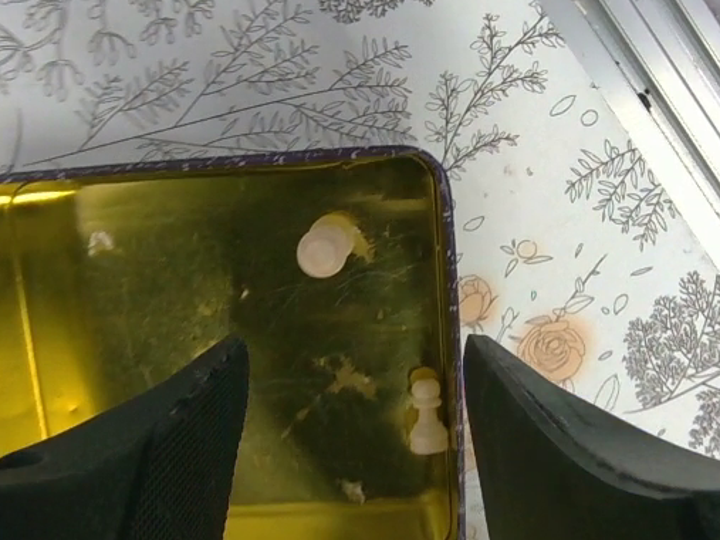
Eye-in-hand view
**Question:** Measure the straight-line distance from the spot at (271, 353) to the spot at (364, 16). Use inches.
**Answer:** Around 5.3 inches

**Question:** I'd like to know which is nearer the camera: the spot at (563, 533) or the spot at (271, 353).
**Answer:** The spot at (563, 533)

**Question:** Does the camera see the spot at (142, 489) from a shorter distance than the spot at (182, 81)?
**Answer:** Yep

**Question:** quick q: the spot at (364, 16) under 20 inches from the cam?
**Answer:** Yep

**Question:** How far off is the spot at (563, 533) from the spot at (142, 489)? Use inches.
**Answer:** Around 2.1 inches

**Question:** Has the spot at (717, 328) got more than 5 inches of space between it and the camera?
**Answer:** Yep

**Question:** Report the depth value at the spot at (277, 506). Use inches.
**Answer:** Around 10.3 inches

